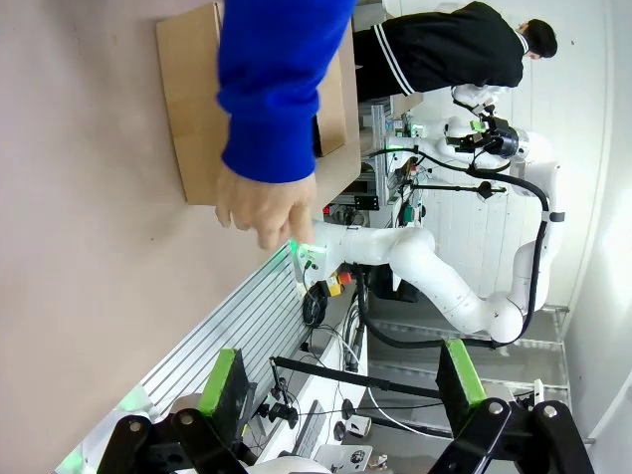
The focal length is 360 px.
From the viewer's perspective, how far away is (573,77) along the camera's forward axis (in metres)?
2.420

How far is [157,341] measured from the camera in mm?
439

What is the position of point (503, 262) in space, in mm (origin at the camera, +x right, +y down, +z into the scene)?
(2004, 266, 3515)

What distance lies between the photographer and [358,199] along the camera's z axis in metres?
2.120

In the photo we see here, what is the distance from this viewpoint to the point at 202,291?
51.8 centimetres

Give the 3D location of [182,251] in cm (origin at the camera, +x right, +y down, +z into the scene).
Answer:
(-18.3, 1.9, 47.4)

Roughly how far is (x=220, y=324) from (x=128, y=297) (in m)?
0.403

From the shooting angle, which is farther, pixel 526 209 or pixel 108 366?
pixel 526 209

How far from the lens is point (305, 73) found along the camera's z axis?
10.70 inches

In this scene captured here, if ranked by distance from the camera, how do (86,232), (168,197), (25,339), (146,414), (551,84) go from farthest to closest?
1. (551,84)
2. (146,414)
3. (168,197)
4. (86,232)
5. (25,339)

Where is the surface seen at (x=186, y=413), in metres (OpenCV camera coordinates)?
(-0.039, 0.053, 0.094)

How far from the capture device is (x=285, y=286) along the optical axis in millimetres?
1031

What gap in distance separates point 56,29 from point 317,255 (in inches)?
35.13

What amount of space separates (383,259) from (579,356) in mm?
3303

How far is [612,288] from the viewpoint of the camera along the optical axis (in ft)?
7.830

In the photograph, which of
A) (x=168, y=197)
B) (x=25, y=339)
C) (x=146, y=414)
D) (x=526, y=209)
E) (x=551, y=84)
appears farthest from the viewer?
(x=526, y=209)

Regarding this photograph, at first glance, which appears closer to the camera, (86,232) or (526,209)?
(86,232)

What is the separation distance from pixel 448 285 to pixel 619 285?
2579mm

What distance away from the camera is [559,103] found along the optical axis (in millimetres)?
2596

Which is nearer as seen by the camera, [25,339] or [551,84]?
[25,339]

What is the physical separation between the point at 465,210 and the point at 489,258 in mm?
618

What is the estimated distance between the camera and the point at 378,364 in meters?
3.424

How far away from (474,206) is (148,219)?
136.57 inches
